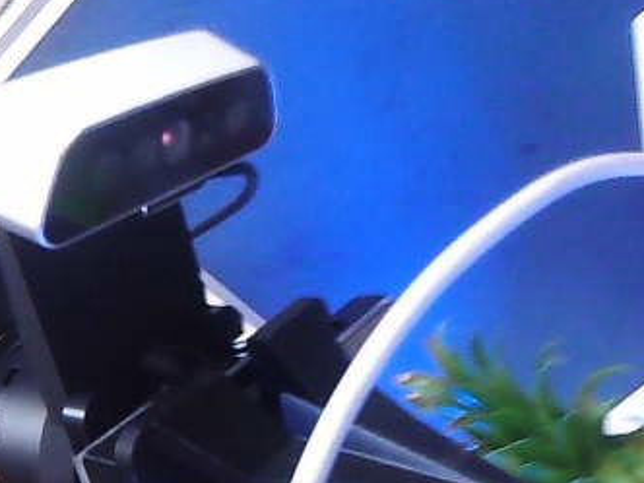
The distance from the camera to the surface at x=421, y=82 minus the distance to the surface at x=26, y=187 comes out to 362 mm.
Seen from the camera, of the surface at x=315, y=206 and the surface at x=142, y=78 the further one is the surface at x=315, y=206.
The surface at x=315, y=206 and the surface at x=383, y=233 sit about 46 mm from each other.
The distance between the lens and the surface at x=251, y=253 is 554 mm.
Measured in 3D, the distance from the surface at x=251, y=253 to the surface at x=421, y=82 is 147 mm.
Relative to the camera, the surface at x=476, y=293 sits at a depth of 572 mm.
